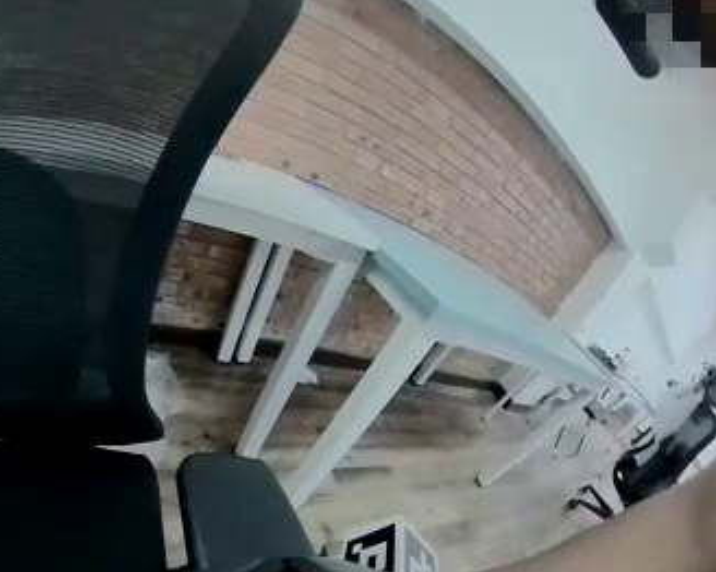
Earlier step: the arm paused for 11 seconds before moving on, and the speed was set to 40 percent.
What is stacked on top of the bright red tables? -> The tables are white, not red, and the near ones look empty.
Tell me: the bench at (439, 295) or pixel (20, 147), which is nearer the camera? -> pixel (20, 147)
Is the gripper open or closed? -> Can't tell; its jaws aren't clearly visible.
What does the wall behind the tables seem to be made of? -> Brick
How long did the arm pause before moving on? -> 11 seconds
